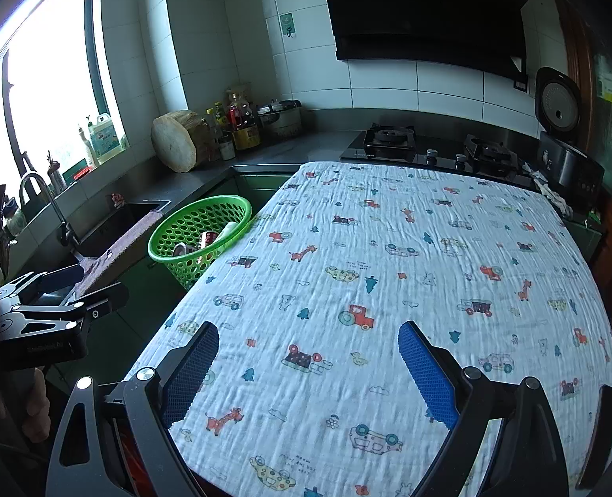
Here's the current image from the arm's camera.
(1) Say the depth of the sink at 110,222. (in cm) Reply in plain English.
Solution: The sink at 110,222 sits 79.8 centimeters from the camera.
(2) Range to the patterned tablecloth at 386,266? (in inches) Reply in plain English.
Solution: The distance between the lens and the patterned tablecloth at 386,266 is 13.9 inches.
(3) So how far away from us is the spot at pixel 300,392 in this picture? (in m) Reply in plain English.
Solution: From the lens, the spot at pixel 300,392 is about 0.229 meters away.
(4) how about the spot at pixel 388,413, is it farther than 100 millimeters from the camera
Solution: Yes
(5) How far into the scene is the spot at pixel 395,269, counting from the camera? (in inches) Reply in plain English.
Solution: Seen from the camera, the spot at pixel 395,269 lies at a depth of 13.6 inches.
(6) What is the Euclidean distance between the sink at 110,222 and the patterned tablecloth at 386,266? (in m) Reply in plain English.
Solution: A straight line from the sink at 110,222 to the patterned tablecloth at 386,266 would be 1.075 meters long.
